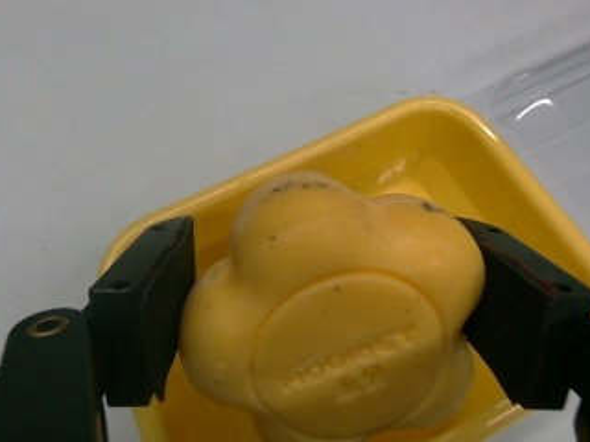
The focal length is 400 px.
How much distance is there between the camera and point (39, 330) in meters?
0.063

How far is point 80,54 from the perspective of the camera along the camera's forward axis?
18.8cm

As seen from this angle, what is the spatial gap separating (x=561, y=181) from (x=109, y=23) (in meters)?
0.218

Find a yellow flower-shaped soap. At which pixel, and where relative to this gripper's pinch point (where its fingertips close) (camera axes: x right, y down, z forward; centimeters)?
(332, 314), offset (0.1, 0.8, -4.5)

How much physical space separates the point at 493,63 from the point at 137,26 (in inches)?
6.70

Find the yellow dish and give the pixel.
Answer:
[537, 194]

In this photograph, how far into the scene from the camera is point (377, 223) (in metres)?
0.072

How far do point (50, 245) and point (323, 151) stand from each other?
11.1cm

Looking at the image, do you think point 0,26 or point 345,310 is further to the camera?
point 0,26

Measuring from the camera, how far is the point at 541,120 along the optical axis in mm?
172

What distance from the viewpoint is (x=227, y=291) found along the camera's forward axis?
2.85 inches

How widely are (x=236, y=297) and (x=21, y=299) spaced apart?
11.7 cm

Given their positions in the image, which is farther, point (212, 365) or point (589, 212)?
point (589, 212)

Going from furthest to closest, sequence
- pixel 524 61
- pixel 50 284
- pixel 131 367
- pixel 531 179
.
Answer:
pixel 524 61 → pixel 50 284 → pixel 531 179 → pixel 131 367

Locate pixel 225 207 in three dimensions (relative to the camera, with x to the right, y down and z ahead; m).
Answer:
(-0.021, -0.004, 0.122)

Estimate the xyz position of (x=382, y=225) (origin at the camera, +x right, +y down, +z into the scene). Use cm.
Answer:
(1.6, 0.1, 7.2)

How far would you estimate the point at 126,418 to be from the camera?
12.2 centimetres

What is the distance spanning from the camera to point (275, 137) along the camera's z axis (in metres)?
0.170

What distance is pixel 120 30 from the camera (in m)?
0.194
